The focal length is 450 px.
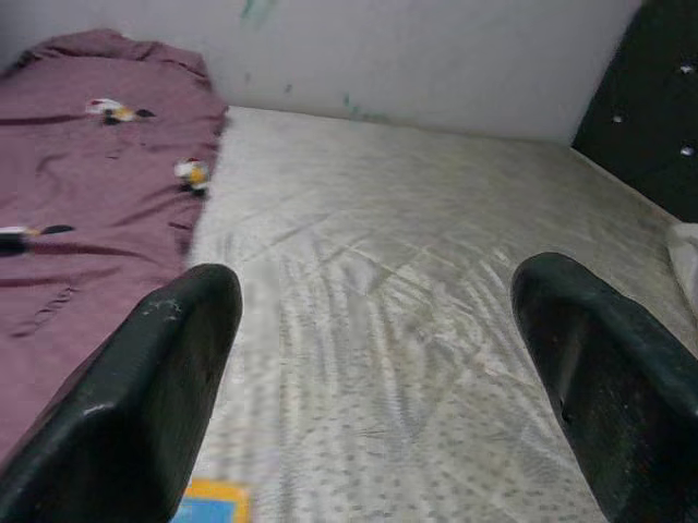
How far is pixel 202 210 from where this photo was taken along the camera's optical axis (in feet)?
2.701

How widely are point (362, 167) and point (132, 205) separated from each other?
1.837 ft

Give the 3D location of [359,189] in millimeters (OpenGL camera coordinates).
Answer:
(17, 168, -1012)

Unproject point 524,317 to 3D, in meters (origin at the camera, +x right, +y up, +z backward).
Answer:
(0.038, -0.012, -0.098)

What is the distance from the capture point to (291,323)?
631mm

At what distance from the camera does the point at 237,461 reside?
0.455 meters

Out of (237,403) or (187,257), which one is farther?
(187,257)

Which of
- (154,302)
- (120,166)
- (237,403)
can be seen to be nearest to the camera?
(154,302)

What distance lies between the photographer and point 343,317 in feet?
2.160

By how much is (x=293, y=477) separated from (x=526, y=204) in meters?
0.916

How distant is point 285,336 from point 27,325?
0.302 meters

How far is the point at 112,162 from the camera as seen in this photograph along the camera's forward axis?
0.834m

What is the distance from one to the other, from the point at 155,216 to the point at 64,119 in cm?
41.0

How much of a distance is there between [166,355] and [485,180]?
4.025 ft

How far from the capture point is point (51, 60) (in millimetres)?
1049

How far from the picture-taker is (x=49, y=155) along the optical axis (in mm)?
820

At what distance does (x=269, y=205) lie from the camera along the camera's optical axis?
881mm

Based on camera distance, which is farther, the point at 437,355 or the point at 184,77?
the point at 184,77

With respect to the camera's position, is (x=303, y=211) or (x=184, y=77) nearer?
(x=303, y=211)

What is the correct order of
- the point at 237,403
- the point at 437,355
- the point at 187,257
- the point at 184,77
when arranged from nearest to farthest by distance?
the point at 237,403 → the point at 437,355 → the point at 187,257 → the point at 184,77

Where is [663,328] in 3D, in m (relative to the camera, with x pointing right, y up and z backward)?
(0.049, -0.010, -0.069)

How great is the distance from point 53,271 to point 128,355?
63.6 cm

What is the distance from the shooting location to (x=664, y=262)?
100.8 centimetres
